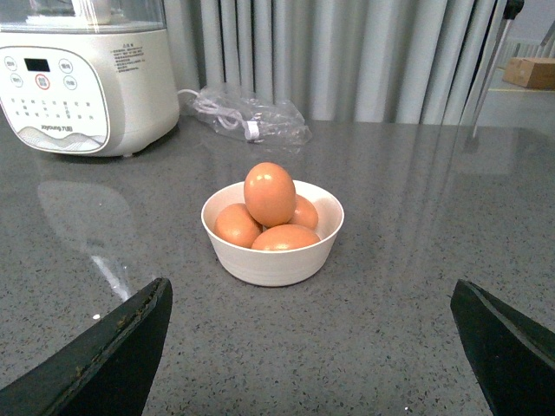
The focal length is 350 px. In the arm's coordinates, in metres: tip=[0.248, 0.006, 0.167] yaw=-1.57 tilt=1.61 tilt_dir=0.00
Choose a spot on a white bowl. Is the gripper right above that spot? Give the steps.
White bowl: at (273, 259)
Going straight down, the gripper lands: below the picture
Offset right in the picture ≈ -0.013 m
Offset up in the picture ≈ 0.127 m
Picture right, in the arm's axes = (cos(yaw), sin(yaw)) = (cos(-1.57), sin(-1.57)) = (0.001, -1.000)
Picture up, in the arm's axes = (-sin(yaw), cos(yaw)) = (1.000, 0.001)
Move = offset right · picture right + offset up · picture up = -0.013 · (0.001, -1.000) + 0.127 · (1.000, 0.001) = (0.127, 0.013) m
Target = tip + move = (0.248, 0.006) + (0.127, 0.013) = (0.375, 0.019) m
Distance to move = √(0.127² + 0.013²) = 0.128 m
Lined up (within 0.02 m)? 0.128 ≥ 0.02, so no
